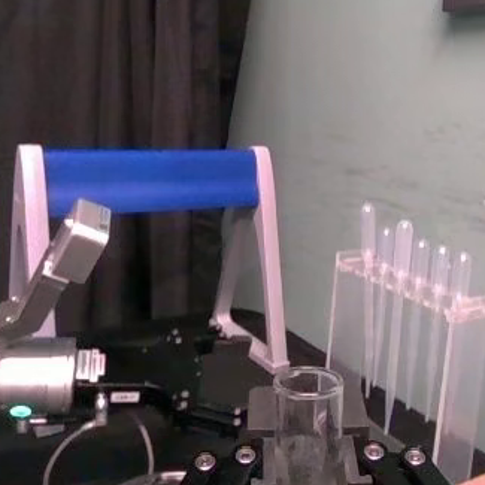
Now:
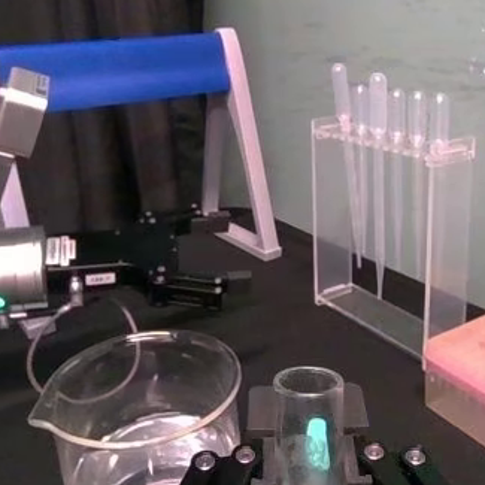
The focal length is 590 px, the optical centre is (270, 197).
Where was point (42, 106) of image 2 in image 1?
[103, 240]
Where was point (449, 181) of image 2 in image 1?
[467, 336]
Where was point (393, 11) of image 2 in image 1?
[414, 137]
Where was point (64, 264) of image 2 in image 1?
[93, 380]
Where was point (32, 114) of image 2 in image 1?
[94, 247]
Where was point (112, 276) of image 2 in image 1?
[136, 396]
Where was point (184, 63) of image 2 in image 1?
[218, 177]
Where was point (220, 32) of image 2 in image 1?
[254, 149]
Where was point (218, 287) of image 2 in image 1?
[238, 418]
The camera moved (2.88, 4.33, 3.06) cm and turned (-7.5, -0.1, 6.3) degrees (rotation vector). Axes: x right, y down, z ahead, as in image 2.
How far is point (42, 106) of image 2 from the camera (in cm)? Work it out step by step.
In image 1: (103, 240)
Lens distortion: small
Without the rotation = (103, 240) rotated by (7.5, 0.1, -6.3) degrees = (106, 181)
Disparity in y = 181 - 106 = 75 px
Pixels from centre = 181 - 197 = -16 px
Depth = (focal length * move down - pixels from centre * move ahead) / disparity = (590 * 4.33 - (-16) * 3.06) / 75 = (2554.7 - (-48.96)) / 75 = 2603.66 / 75 = 34.7 cm
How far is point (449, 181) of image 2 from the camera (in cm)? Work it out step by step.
In image 1: (467, 336)
Lens distortion: small
Without the rotation = (467, 336) rotated by (7.5, 0.1, -6.3) degrees = (474, 235)
Disparity in y = 235 - 181 = 54 px
Pixels from centre = 235 - 197 = 38 px
Depth = (focal length * move down - pixels from centre * move ahead) / disparity = (590 * 4.33 - 38 * 3.06) / 54 = (2554.7 - 116.28) / 54 = 2438.42 / 54 = 45.2 cm
